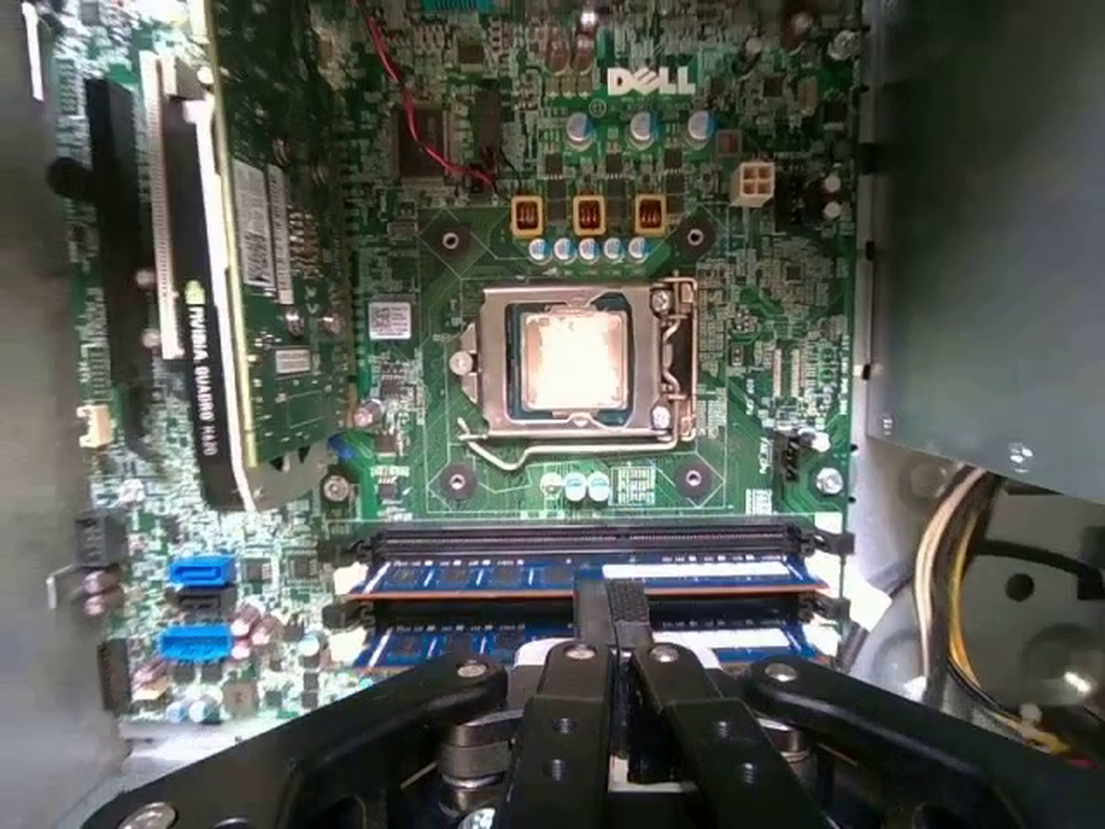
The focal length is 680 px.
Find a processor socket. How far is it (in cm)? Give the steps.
Position in the image: (570, 363)
Edge pixels: (460, 380), (695, 367)
Span in the image = √((695 − 460)² + (380 − 367)²) = 235 px
Actual span ≈ 7.3 cm
Depth = focal length × actual span ÷ span in the image = 680 × 7.3 ÷ 235 = 21.1 cm
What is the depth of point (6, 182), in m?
0.192
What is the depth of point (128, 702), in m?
0.226
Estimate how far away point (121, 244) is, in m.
0.205
